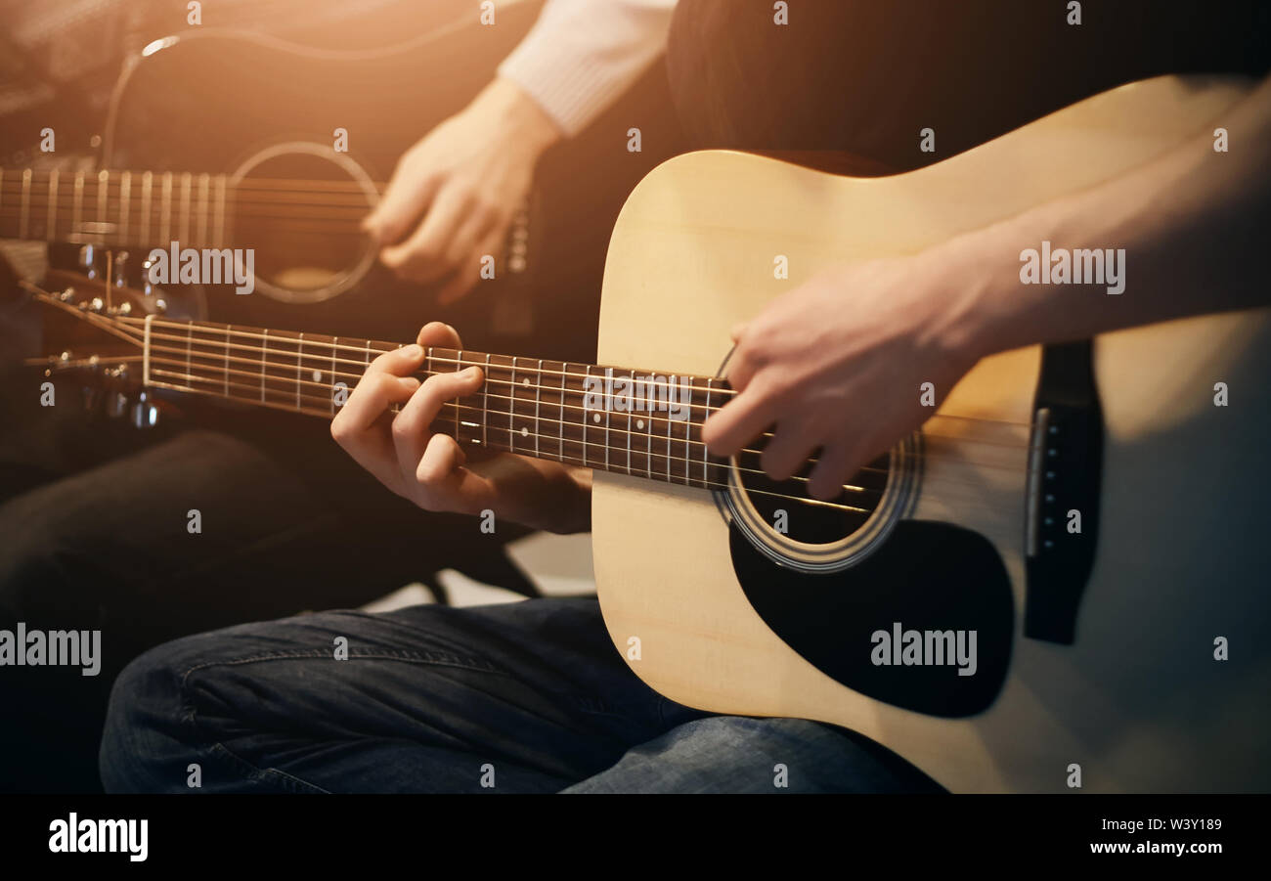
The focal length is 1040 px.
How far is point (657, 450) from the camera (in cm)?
70.9
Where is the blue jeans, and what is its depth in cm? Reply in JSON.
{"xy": [450, 714], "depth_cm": 77.0}
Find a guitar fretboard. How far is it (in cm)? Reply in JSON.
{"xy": [477, 419], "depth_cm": 74.6}
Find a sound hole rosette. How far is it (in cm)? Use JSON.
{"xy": [850, 542], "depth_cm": 66.9}
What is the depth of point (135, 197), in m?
0.792
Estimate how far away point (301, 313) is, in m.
0.787
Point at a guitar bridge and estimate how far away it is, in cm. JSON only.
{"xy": [1063, 492], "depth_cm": 61.4}
